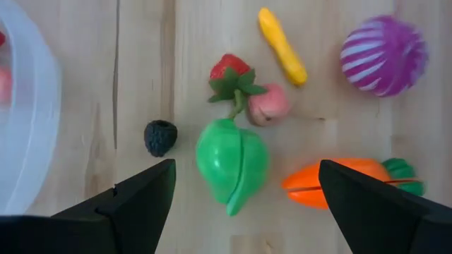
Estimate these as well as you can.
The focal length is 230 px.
jaw tips to the green fruit seen at (232,164) forward along the gripper's pointing direction = 0.022 m
the green fruit seen at (232,164) side-to-side offset from the gripper axis = left 0.008 m
